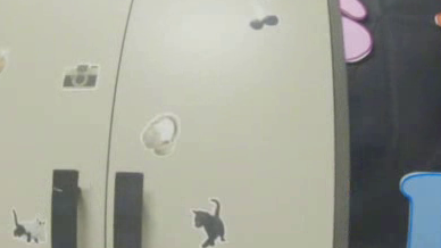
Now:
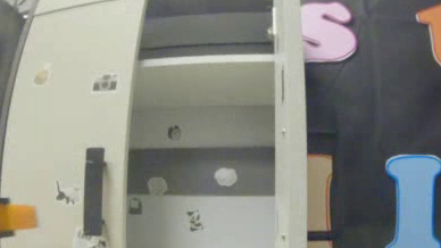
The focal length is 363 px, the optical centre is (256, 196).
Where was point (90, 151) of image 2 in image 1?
[59, 173]
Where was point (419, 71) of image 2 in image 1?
[437, 78]
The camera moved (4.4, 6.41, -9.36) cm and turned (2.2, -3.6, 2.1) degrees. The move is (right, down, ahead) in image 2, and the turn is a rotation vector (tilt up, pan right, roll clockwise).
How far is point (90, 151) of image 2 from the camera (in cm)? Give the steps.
Same point in image 1: (59, 173)
Lens distortion: too large to triangulate
Estimated depth ~ 51.0 cm
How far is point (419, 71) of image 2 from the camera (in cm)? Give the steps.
Same point in image 1: (437, 78)
Lens distortion: too large to triangulate
Estimated depth ~ 86.0 cm
